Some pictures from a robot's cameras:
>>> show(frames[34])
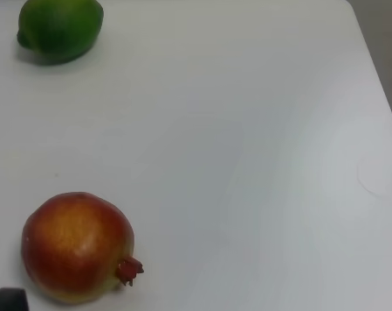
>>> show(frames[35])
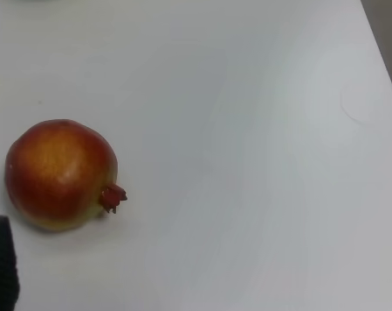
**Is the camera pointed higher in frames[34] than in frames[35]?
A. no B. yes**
B

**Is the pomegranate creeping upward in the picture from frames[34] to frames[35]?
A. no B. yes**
B

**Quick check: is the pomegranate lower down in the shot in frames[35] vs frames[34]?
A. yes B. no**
B

